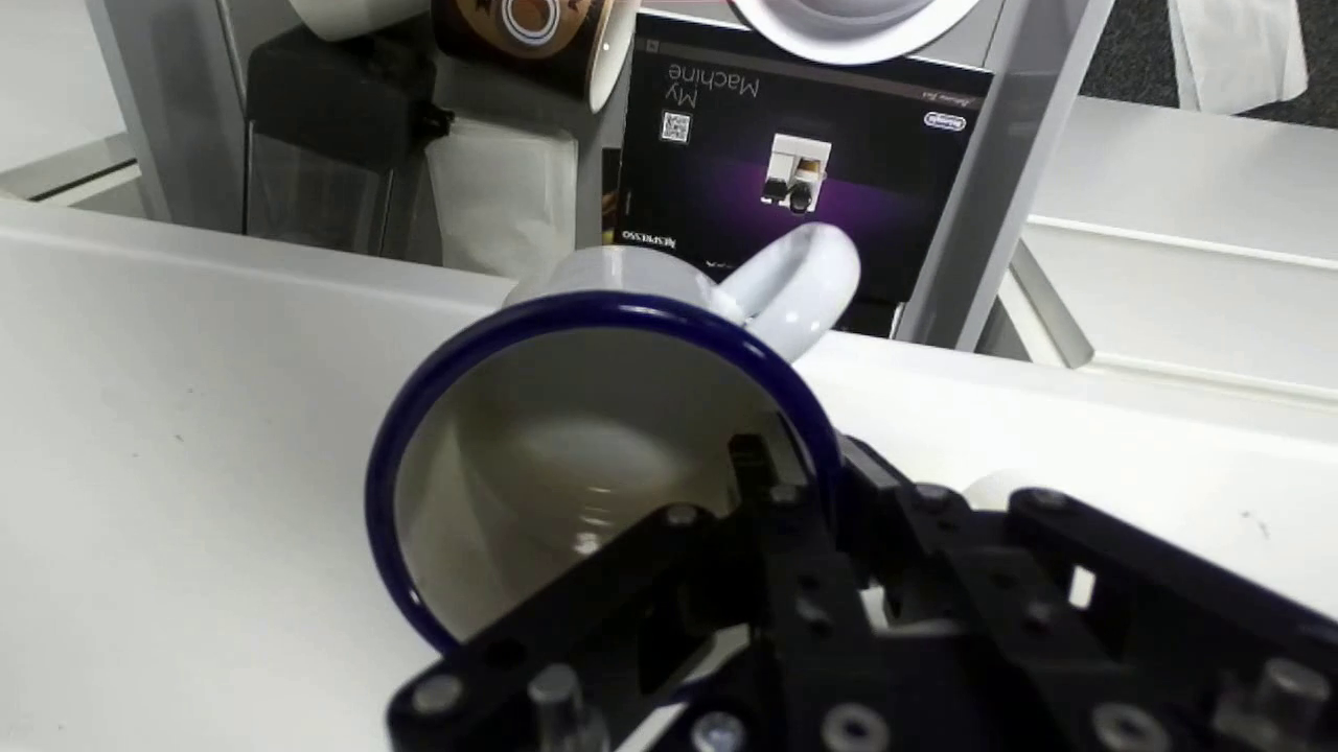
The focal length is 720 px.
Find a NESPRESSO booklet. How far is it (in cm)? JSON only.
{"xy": [778, 139], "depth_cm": 44.8}
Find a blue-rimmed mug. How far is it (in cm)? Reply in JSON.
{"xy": [564, 419], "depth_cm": 19.7}
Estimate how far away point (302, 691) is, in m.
0.537
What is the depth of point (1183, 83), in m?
1.004
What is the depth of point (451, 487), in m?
0.181
